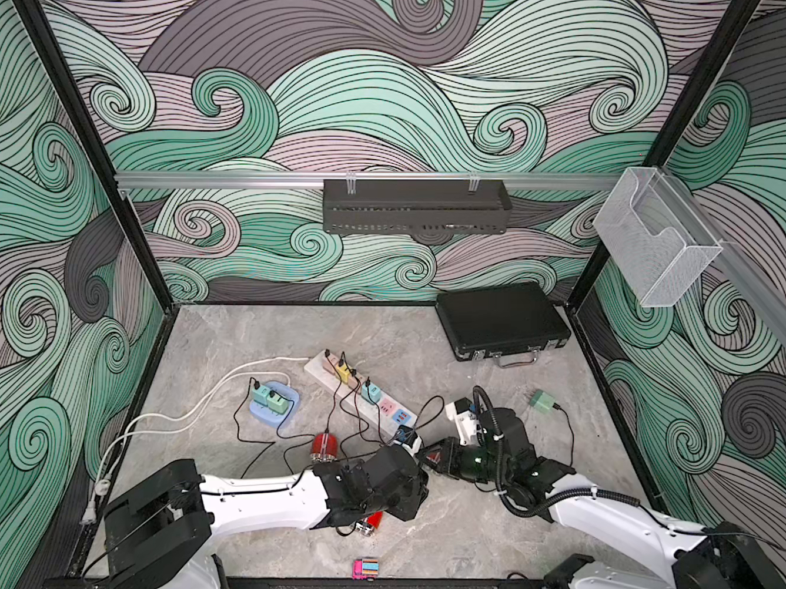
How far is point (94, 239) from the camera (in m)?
0.938
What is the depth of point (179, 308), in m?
1.245
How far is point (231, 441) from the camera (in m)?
0.957
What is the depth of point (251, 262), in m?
1.178
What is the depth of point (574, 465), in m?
0.921
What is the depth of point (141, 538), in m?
0.446
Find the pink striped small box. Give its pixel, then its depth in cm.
(362, 568), 76.5 cm
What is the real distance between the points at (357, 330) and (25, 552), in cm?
82.7
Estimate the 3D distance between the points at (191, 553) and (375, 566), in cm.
43.2
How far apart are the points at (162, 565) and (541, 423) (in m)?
0.851
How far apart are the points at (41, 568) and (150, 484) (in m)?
0.532
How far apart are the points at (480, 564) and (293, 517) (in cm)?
45.2
